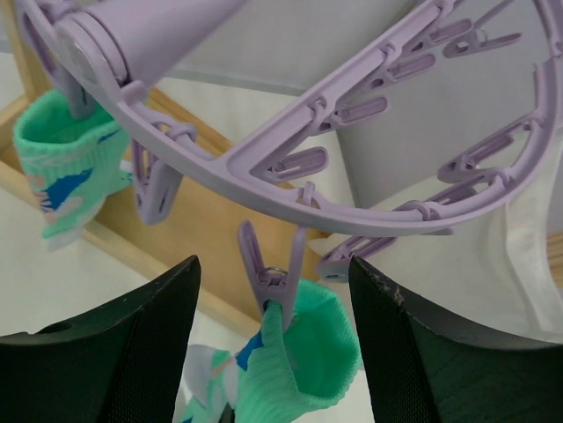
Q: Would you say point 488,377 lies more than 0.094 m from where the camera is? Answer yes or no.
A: no
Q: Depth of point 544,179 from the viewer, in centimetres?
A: Point 544,179 sits about 28.1 cm away.
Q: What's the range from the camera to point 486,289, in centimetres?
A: Somewhere near 26.9 cm.
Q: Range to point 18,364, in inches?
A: Roughly 1.8 in from the viewpoint.
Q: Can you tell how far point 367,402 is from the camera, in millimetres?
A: Depth: 543 mm.
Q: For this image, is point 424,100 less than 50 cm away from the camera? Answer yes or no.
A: no
